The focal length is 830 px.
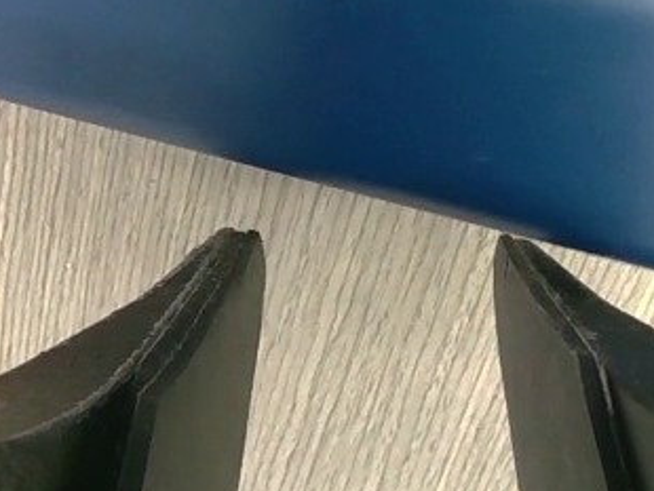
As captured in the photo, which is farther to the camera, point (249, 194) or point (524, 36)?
point (249, 194)

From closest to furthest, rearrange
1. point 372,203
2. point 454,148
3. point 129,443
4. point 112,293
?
point 129,443 → point 454,148 → point 372,203 → point 112,293

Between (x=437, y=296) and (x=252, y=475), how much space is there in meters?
0.07

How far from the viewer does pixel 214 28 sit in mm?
99

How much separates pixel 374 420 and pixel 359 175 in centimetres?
11.5

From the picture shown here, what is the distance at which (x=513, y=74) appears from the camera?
94 mm

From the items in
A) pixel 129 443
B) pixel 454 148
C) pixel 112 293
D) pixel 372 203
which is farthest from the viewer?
pixel 112 293

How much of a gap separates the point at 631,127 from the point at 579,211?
0.01 meters

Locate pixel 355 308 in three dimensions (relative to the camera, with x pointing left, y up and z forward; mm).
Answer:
(-7, -14, 193)

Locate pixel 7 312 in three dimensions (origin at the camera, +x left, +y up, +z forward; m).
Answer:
(0.076, -0.015, 0.206)

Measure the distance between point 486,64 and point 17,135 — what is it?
124 mm

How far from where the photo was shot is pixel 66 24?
10.2 centimetres

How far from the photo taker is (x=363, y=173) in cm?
10.4

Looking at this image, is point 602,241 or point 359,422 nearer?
point 602,241

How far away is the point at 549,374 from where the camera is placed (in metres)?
0.10

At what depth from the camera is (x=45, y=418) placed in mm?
71

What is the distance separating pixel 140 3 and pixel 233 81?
0.047 feet

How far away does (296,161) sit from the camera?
0.345ft

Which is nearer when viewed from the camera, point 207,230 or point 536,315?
point 536,315

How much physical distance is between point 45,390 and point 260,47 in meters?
0.04

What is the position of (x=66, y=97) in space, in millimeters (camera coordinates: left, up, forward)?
(33, 19, 107)

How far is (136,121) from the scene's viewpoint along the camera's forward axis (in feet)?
0.35

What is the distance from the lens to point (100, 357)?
92 millimetres
